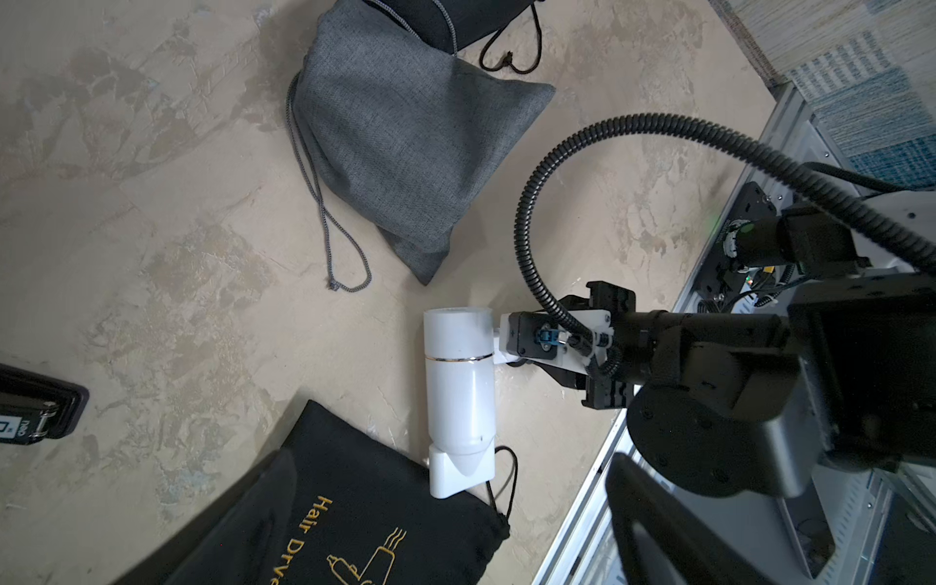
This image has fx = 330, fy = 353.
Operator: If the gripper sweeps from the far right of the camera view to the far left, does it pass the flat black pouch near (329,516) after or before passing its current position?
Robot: after
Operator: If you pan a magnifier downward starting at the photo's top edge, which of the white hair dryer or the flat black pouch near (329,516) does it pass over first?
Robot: the white hair dryer
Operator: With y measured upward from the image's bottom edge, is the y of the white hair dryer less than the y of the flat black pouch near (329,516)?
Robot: no
